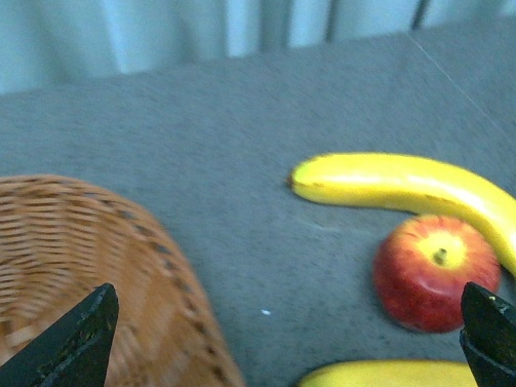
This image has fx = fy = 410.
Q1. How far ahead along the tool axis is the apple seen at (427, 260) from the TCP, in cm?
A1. 10.4cm

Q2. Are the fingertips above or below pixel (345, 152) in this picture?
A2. below

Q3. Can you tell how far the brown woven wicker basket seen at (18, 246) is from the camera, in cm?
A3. 26.6cm

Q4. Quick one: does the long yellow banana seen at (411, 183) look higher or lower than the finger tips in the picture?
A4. higher

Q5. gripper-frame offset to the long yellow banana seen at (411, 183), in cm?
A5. 11.3cm to the right, then 6.7cm down, then 19.0cm forward

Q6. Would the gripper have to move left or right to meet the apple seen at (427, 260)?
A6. right

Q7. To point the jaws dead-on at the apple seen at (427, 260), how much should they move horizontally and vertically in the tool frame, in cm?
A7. 9.3cm to the right, then 7.2cm down

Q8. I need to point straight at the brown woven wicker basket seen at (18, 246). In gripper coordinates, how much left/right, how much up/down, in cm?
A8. 15.7cm to the left, then 8.8cm down

